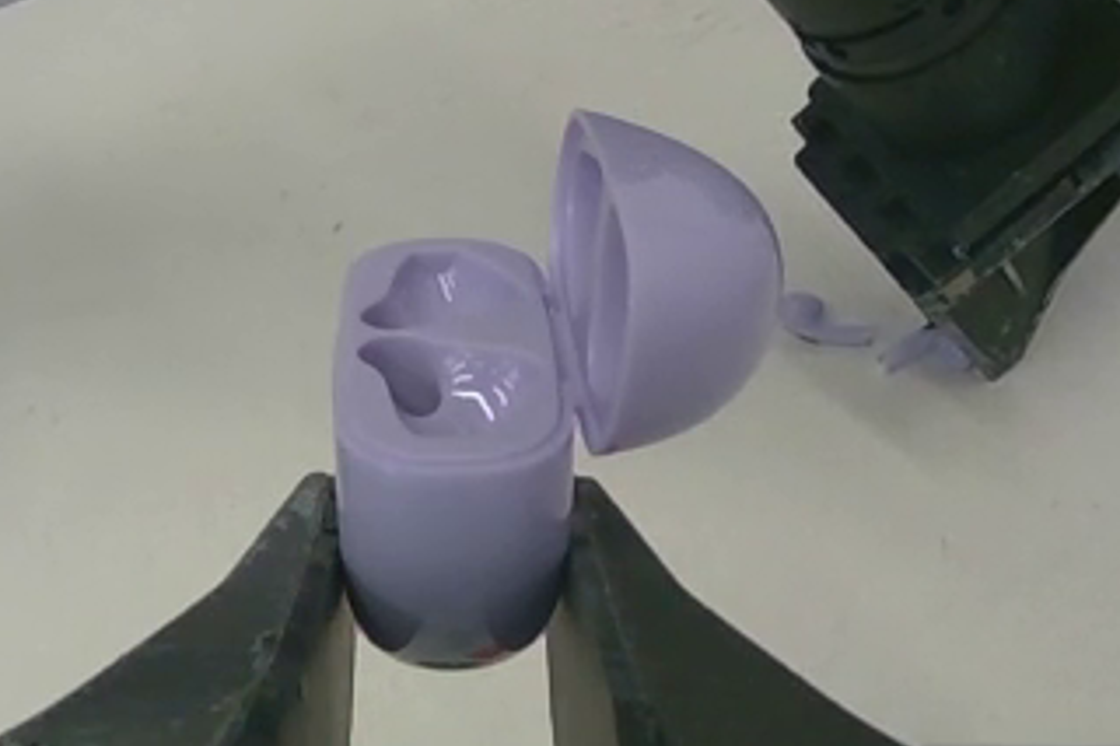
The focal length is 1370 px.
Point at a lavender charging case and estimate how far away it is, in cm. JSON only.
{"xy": [470, 355], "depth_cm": 11.6}
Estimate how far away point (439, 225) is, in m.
0.52
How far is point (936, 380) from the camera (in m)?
0.43
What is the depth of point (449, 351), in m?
0.12
